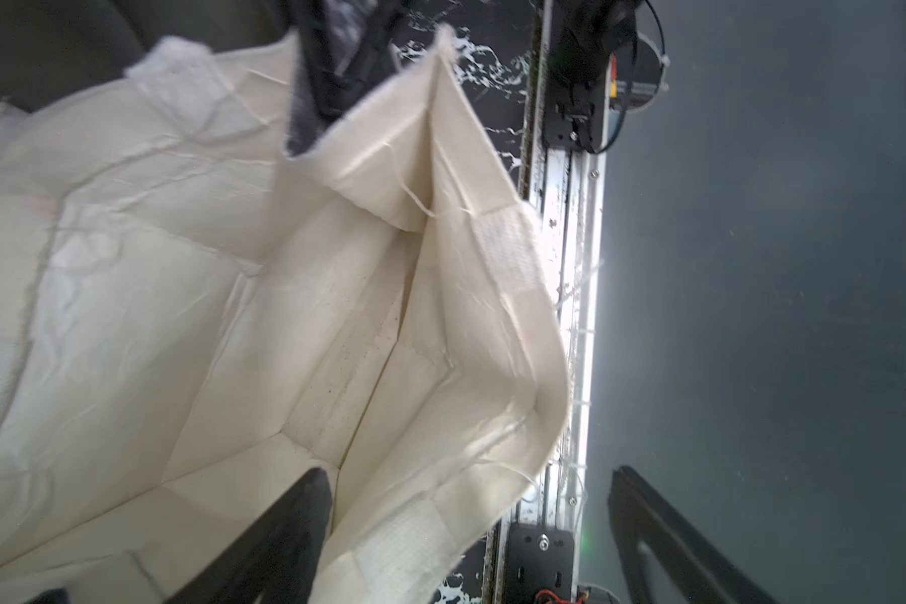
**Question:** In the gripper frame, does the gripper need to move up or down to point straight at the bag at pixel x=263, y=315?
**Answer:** down

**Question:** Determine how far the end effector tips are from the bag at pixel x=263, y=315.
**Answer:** ~11.0 inches

